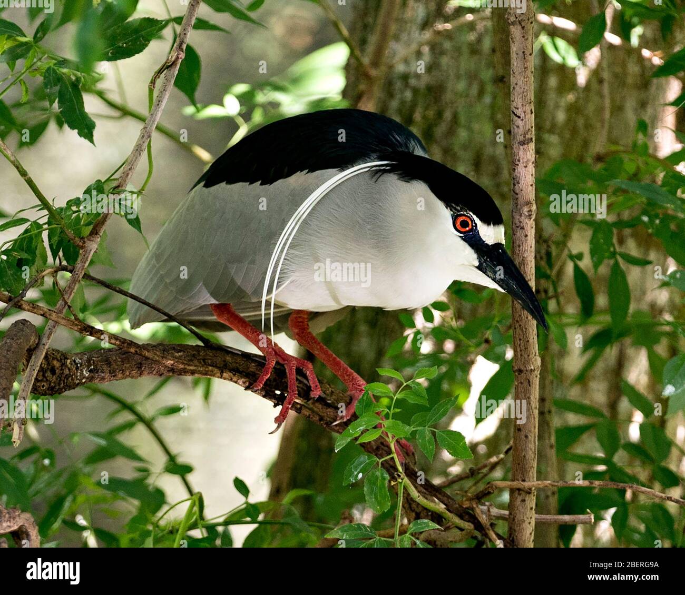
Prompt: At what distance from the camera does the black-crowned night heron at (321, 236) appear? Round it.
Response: around 99 centimeters

